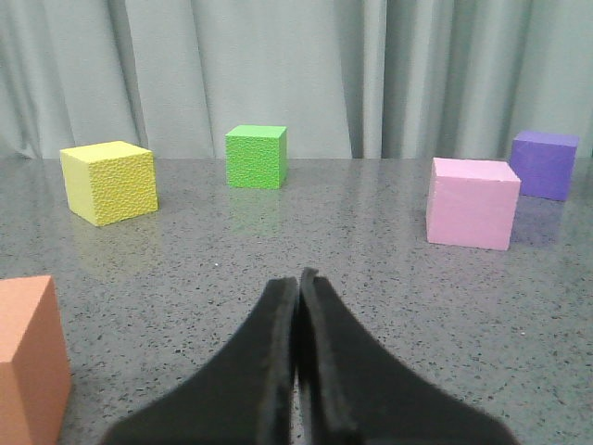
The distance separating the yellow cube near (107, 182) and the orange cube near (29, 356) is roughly 25.6 centimetres.
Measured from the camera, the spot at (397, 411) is 6.1 centimetres away.
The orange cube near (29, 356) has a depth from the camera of 16.8 centimetres.
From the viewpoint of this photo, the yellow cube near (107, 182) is 40.3 centimetres away.
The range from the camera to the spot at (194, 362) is 24.1 centimetres.
